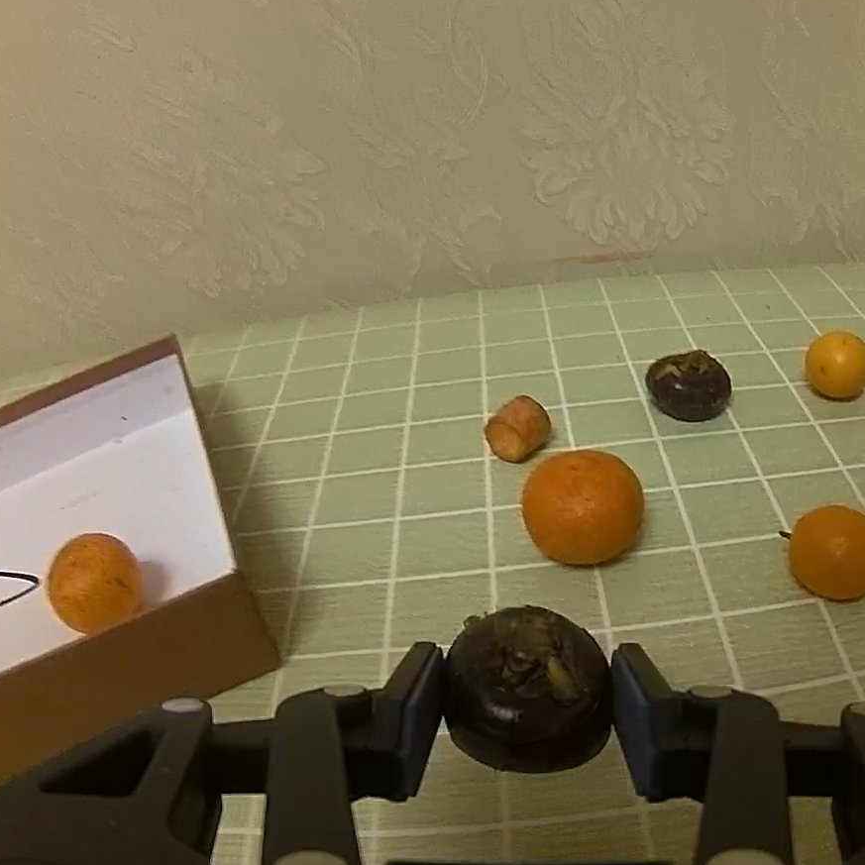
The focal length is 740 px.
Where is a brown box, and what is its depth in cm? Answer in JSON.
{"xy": [54, 676], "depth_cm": 19.1}
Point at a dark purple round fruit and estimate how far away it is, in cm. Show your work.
Location: (526, 686)
Opposite edges: (522, 607), (529, 774)
Size in the image = √((529 - 522)² + (774 - 607)²) = 167 px
Actual size ≈ 3.4 cm
Distance = focal length × actual size / size in the image = 740 × 3.4 / 167 = 15.1 cm
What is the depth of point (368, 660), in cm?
24.2
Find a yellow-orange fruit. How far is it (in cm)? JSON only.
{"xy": [838, 364], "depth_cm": 32.5}
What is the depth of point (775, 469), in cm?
30.5
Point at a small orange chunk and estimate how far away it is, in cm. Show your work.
Location: (516, 428)
Opposite edges: (493, 455), (542, 406)
Size in the image = √((542 - 493)² + (455 - 406)²) = 69 px
Actual size ≈ 3.0 cm
Distance = focal length × actual size / size in the image = 740 × 3.0 / 69 = 32.2 cm
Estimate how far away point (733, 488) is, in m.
0.30
